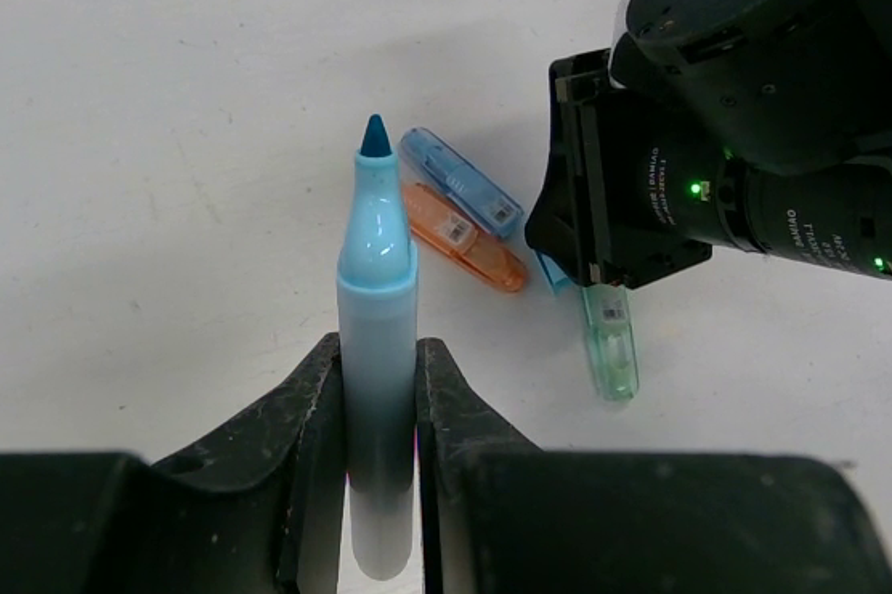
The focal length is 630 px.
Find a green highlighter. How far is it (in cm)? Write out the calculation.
Position in the image: (612, 347)
Edge pixels: (586, 346), (632, 340)
Size in the image = √((632 − 586)² + (346 − 340)²) = 46 px
True size ≈ 2.6 cm
Depth = focal length × true size / size in the image = 630 × 2.6 / 46 = 35.6 cm
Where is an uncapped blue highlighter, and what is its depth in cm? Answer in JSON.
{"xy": [376, 251], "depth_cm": 10.5}
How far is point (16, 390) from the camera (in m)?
0.305
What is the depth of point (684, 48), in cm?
14.6
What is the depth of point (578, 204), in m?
0.272
